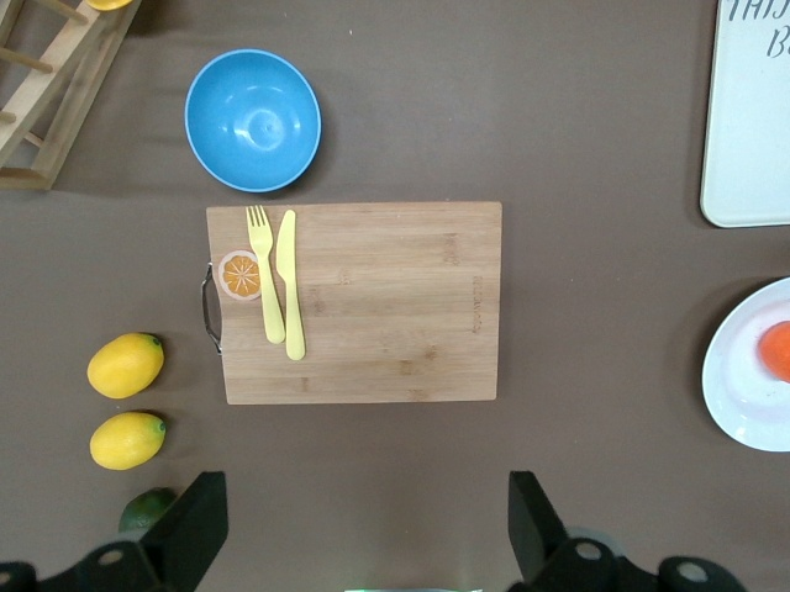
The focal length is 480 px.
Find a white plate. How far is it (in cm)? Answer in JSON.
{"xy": [747, 401], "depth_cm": 59.4}
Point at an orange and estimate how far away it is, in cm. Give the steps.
Position in the image: (237, 276)
Endpoints: (238, 250), (238, 299)
Span in pixels = 299 - 250 = 49 px
Real span ≈ 5.5 cm
Distance from the camera = focal length × real span / span in pixels = 480 × 5.5 / 49 = 53.9 cm
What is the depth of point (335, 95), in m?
0.514
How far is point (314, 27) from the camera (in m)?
0.499
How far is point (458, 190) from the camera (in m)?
0.538
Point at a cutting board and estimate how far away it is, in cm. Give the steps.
Position in the image: (399, 278)
Endpoints: (220, 305), (499, 301)
Span in pixels = √((499 - 220)² + (305 - 301)²) = 279 px
Real span ≈ 32.2 cm
Distance from the camera = focal length × real span / span in pixels = 480 × 32.2 / 279 = 55.4 cm
